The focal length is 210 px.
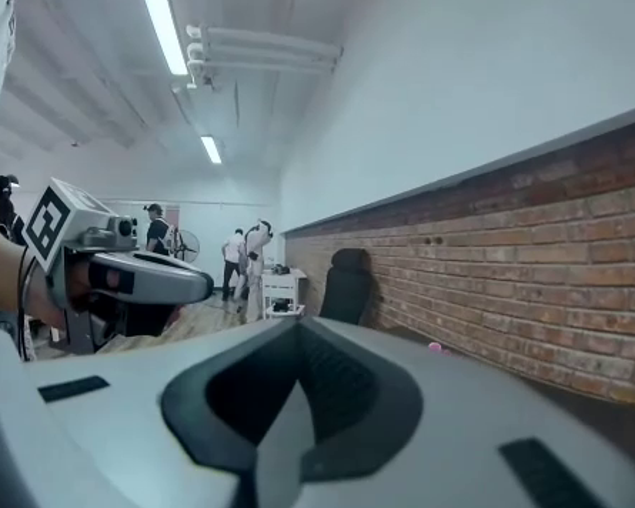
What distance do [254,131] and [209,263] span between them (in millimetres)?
3257

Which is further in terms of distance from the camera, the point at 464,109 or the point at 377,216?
the point at 377,216

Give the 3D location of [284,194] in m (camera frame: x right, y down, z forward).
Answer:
(-0.688, -1.245, 4.382)

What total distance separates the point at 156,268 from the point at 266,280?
2.192 m

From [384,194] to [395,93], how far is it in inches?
20.56

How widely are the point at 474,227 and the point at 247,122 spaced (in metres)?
3.551

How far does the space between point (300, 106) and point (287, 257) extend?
3122mm

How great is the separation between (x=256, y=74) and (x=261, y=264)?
2.589 meters

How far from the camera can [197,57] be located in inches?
48.17

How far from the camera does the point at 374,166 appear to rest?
113.2 cm

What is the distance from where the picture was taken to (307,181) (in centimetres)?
254.9

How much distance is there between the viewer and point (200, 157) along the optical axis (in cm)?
461.7

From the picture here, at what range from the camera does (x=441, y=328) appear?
91.0cm

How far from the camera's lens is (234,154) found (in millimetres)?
4277

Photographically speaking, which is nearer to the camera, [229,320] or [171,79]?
[171,79]

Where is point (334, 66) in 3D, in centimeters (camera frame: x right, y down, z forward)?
(19.7, -168.4, 151.1)

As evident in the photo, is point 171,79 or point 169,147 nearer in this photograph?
point 171,79

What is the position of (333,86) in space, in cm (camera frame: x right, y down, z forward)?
(17.6, -150.7, 159.8)

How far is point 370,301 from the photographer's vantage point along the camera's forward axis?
1509mm

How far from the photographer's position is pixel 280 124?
316.3cm

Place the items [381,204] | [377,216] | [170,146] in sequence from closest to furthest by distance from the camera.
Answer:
[381,204] < [377,216] < [170,146]

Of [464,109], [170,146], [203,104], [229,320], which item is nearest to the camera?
[464,109]

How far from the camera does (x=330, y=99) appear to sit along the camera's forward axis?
5.596 feet
